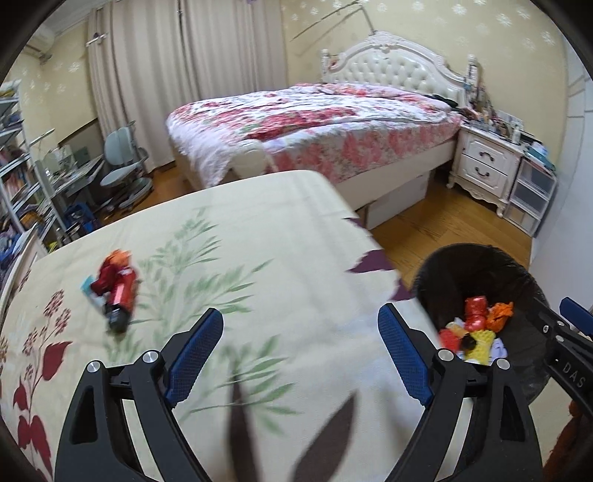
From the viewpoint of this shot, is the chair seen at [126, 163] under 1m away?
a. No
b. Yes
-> a
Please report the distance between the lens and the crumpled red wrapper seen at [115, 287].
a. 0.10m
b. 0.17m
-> b
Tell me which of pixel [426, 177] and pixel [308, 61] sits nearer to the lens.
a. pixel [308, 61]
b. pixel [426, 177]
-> b
